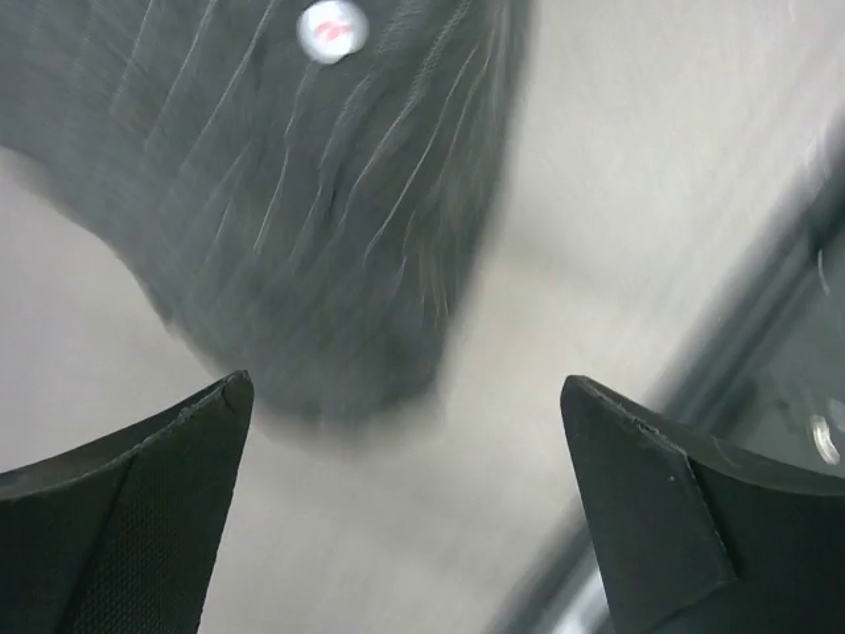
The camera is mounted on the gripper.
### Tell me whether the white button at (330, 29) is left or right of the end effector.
Left.

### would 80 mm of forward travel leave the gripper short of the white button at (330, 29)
Yes.

